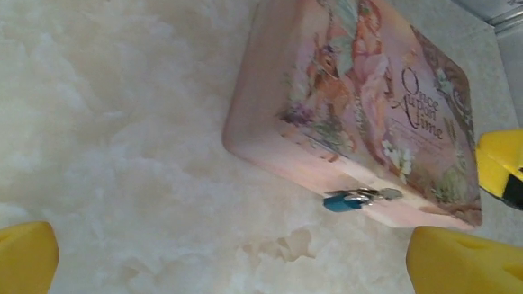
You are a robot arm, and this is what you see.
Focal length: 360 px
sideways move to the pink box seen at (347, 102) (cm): right by 8.7
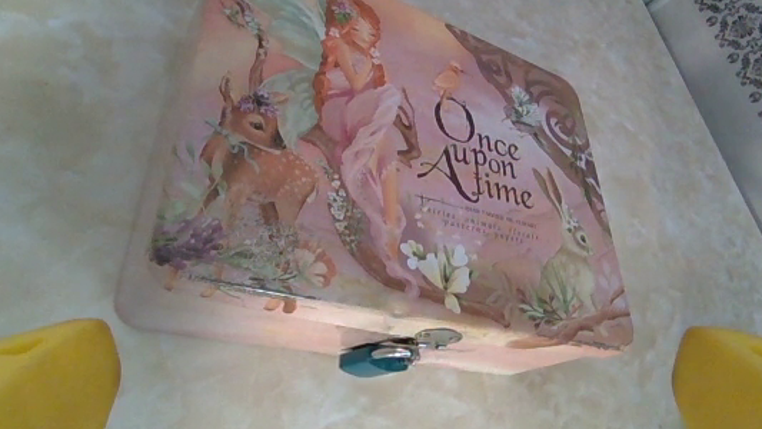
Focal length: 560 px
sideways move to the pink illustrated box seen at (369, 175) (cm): left by 1.1
